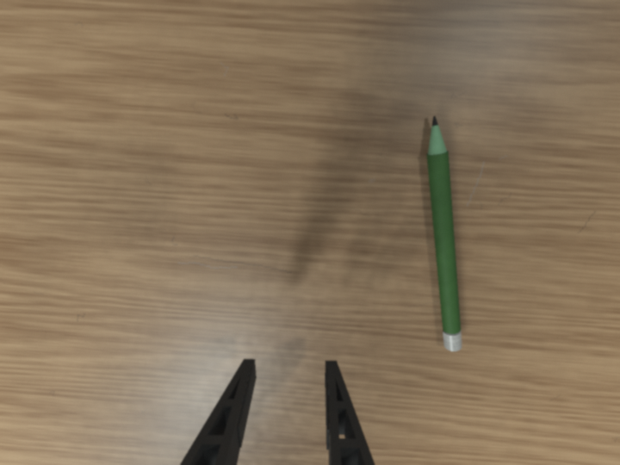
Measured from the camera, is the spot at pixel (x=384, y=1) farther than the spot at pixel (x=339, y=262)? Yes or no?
No.
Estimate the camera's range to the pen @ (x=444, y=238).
13.8 centimetres.
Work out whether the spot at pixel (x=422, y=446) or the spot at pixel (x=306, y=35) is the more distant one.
The spot at pixel (x=422, y=446).
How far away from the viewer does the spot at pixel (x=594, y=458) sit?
18.7 centimetres.
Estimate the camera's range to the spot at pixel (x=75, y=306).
16.6 centimetres.
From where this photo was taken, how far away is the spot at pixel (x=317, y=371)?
17.4 centimetres.
